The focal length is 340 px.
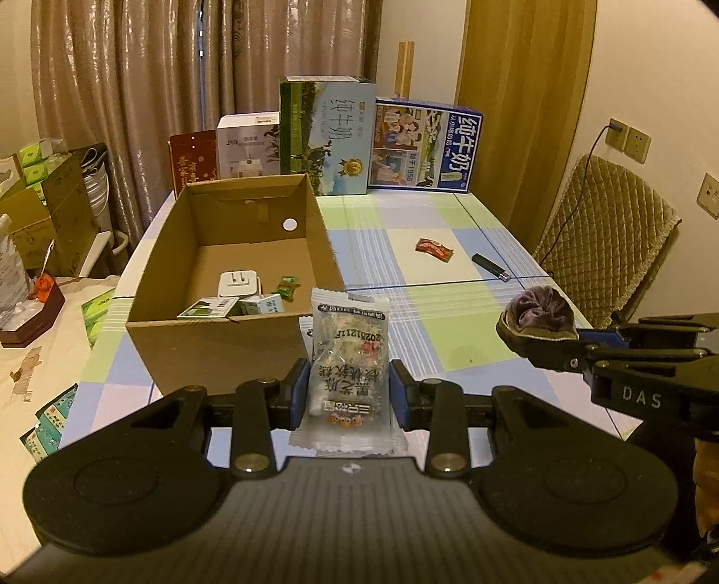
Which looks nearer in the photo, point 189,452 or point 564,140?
point 189,452

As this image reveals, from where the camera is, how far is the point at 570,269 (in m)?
0.93

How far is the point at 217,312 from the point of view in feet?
1.15

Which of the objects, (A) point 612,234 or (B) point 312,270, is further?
(A) point 612,234

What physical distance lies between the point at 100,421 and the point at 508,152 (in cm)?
115.5

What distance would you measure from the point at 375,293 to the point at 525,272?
1.034 feet

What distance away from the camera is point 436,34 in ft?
2.58

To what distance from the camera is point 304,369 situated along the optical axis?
0.443ft

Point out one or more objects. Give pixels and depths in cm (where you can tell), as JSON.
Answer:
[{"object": "small green-wrapped candy", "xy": [287, 287]}, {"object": "scrunchie", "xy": [537, 314], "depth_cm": 17.9}, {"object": "table", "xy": [449, 341], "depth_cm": 45.0}, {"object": "quilted chair", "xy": [606, 242], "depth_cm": 78.3}, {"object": "white plug adapter", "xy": [237, 282], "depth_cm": 46.5}, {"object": "cardboard box", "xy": [215, 346], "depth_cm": 28.9}]

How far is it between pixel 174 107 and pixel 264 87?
452mm

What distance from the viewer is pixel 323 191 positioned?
76.3cm

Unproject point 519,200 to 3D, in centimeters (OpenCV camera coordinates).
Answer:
(58.4, -29.2, 103.2)

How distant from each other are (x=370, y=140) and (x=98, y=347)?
66.7 cm

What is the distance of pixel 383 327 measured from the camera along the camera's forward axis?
16.1 centimetres

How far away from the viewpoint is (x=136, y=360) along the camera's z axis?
0.37 metres

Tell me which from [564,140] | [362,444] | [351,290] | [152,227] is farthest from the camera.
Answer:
[564,140]

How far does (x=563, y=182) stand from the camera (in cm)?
99.8

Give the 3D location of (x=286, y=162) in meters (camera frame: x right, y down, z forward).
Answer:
(-0.141, -0.267, 0.696)
